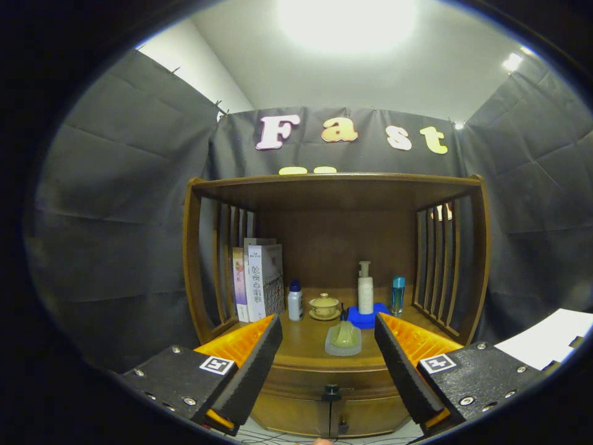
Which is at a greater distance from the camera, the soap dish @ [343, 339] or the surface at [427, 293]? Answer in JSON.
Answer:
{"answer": "surface at [427, 293]"}
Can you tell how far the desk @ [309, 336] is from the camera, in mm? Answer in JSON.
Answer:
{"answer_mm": 410}
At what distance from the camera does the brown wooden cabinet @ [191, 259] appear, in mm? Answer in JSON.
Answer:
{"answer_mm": 340}
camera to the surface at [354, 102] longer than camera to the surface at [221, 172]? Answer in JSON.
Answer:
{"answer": true}
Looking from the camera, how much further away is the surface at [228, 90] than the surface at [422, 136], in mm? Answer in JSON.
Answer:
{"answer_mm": 735}
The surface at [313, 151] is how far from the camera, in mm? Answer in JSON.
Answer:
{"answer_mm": 1256}
